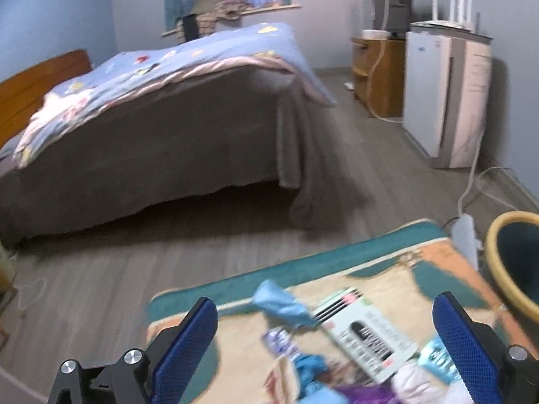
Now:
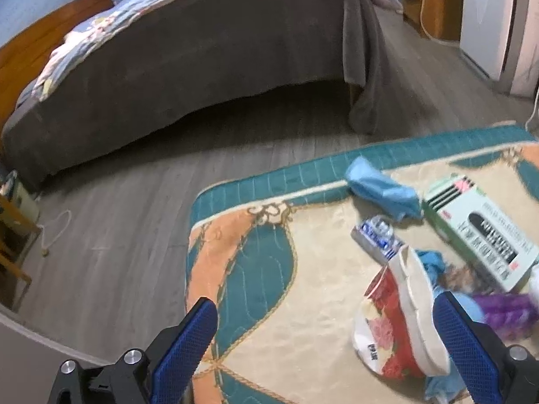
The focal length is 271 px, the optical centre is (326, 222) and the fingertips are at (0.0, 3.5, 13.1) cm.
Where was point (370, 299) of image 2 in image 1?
[265, 389]
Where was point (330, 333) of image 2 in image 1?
out of view
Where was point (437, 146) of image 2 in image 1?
[337, 261]
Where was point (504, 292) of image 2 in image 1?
[377, 383]
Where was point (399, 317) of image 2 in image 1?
[277, 403]
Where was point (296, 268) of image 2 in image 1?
[221, 363]
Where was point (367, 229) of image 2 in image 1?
[269, 337]
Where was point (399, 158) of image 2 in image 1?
[303, 275]
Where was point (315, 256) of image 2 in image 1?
[234, 355]
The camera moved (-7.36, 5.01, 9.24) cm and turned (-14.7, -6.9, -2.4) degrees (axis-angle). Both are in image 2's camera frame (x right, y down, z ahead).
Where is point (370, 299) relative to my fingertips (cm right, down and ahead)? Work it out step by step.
In image 1: (265, 389)
Lens distortion: too large to triangulate
Depth by eye ≈ 20.5 cm
Right of the camera ≈ 3.4 cm
Down from the camera ≈ 6.0 cm
Offset = (right, down, depth) - fingertips = (3.4, 6.0, 20.5) - (0.0, 3.5, 13.1) = (3.4, 2.5, 7.4) cm
Would closing now pinch that exact spot? no
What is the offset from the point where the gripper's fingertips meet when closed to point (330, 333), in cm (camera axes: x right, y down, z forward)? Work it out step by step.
In image 1: out of view, so can't triangulate
Depth by eye ≈ 21.4 cm
Right of the camera ≈ 0.3 cm
Down from the camera ≈ 9.2 cm
Offset = (right, down, depth) - fingertips = (0.3, 9.2, 21.4) - (0.0, 3.5, 13.1) = (0.3, 5.7, 8.3) cm
Would closing now pinch that exact spot? no
